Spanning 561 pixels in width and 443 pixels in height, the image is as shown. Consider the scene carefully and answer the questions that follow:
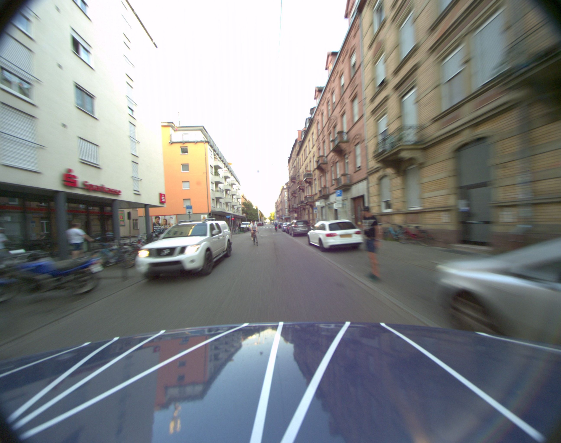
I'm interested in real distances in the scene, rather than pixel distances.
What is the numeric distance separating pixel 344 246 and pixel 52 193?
12.9 metres

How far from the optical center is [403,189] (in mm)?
10006

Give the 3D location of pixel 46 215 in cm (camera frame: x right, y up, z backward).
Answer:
(-1420, 52, -1192)

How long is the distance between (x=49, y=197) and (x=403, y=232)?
17.6 metres

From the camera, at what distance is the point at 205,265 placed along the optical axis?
19.3ft

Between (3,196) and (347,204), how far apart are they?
19.5 meters

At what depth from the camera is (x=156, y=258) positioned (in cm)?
531

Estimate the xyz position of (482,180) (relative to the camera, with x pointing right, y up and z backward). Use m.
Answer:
(7.25, 1.57, -7.11)

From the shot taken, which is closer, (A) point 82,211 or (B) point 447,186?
(B) point 447,186

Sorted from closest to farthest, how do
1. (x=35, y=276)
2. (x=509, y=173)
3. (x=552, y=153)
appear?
(x=35, y=276) → (x=552, y=153) → (x=509, y=173)

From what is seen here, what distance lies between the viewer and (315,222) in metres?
29.6

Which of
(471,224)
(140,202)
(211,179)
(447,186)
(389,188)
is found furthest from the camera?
(211,179)

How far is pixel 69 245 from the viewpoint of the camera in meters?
8.77

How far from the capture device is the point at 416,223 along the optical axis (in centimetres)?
931

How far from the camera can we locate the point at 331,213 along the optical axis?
75.7 ft

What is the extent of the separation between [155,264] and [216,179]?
103 ft

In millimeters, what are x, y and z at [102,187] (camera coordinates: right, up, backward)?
(-10164, 2030, -11193)

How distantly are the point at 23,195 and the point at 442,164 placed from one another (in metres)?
17.9

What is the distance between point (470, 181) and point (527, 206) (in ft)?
7.38

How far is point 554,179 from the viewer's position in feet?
15.6

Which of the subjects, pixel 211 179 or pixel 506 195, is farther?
pixel 211 179

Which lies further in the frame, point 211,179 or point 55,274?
point 211,179

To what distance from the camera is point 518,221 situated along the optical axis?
5.50 meters
